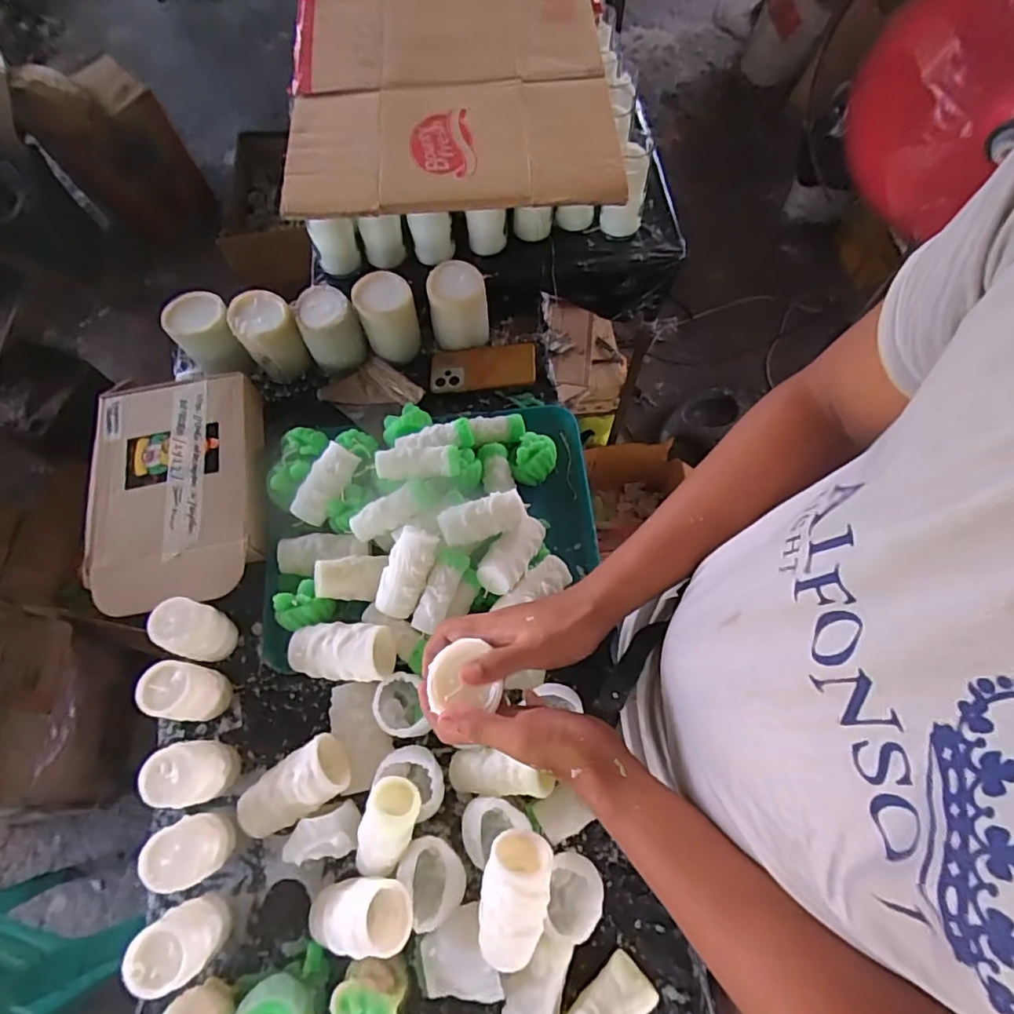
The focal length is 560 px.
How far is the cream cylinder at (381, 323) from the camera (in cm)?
83.0
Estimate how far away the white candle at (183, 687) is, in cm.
64.3
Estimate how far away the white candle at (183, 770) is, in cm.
61.2
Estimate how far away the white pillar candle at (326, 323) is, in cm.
82.8
